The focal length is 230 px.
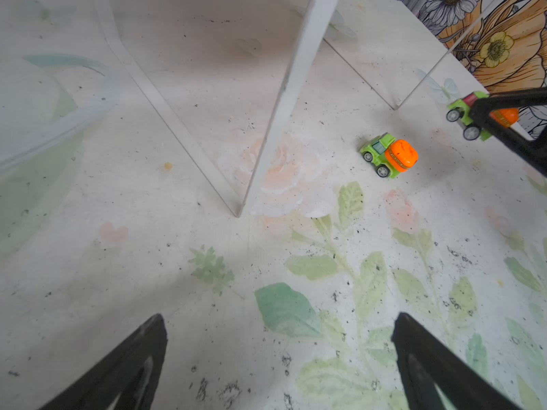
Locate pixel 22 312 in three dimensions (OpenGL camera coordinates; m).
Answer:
(-0.131, -0.052, -0.127)

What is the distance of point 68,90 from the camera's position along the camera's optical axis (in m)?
0.19

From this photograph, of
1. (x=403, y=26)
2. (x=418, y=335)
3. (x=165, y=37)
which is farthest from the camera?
(x=403, y=26)

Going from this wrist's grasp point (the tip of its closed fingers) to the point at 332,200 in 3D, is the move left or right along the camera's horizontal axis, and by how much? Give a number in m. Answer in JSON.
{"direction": "right", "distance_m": 0.054}

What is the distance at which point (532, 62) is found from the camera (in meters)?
0.46

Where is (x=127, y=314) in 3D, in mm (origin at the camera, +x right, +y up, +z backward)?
(-84, -59, -139)

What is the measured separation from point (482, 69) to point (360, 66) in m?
0.42

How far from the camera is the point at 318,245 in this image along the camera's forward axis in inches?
7.67

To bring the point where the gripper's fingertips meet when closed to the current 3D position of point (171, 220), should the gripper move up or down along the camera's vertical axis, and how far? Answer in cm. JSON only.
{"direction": "up", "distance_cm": 3.8}

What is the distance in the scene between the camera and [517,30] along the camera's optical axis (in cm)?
46.2

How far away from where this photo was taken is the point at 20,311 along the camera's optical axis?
12.7 centimetres

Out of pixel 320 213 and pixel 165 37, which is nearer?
pixel 320 213

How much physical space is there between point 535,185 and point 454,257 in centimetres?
28.0

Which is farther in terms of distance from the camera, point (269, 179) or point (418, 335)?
point (269, 179)

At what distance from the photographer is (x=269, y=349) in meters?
0.15

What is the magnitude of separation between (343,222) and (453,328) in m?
0.13

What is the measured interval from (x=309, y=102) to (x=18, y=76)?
25.8cm

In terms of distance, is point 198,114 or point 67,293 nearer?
point 67,293

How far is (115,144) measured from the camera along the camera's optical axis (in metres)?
0.18

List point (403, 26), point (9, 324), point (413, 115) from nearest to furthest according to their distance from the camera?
point (9, 324)
point (413, 115)
point (403, 26)

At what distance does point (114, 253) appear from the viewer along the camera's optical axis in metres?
0.15

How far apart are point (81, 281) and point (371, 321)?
0.20m

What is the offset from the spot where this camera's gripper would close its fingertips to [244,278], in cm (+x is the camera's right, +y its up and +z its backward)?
(-2.3, -0.1, -7.0)

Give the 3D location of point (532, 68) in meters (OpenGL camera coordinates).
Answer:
(0.553, 0.271, -0.461)

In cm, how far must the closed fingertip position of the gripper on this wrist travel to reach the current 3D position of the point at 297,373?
7.8

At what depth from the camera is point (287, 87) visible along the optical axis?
3.30 inches
